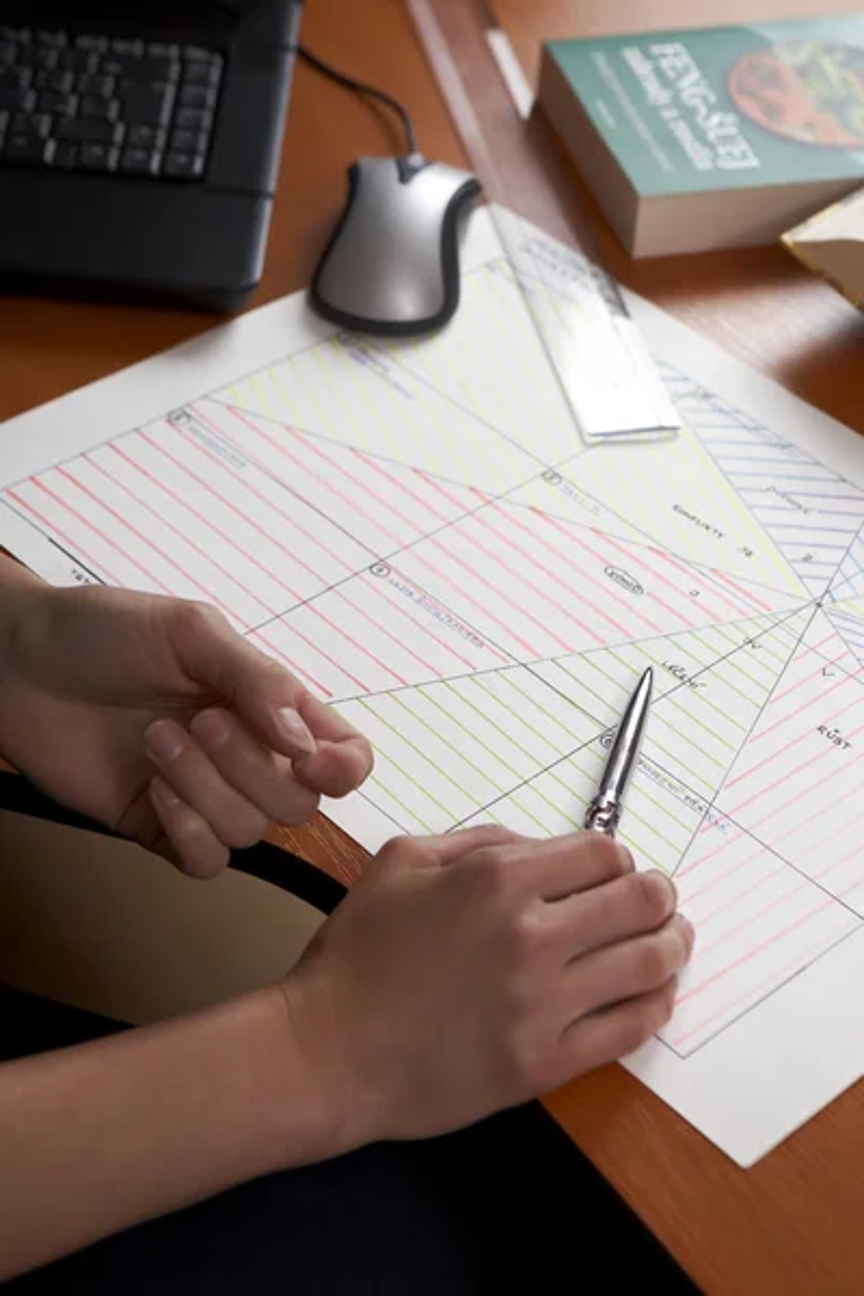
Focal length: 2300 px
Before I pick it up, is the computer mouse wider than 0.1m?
No
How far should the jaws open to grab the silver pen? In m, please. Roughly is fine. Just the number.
0.01
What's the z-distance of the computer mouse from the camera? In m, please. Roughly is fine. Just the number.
1.18
